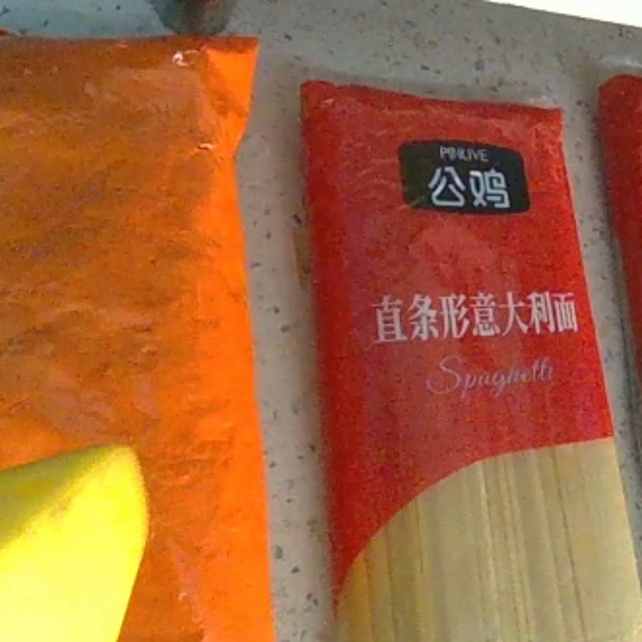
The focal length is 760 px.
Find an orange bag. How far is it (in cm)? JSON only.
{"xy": [26, 291], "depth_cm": 13.2}
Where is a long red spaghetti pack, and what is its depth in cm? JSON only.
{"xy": [483, 540], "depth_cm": 18.2}
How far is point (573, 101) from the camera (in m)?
0.280
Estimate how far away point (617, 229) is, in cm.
26.0
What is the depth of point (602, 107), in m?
0.274
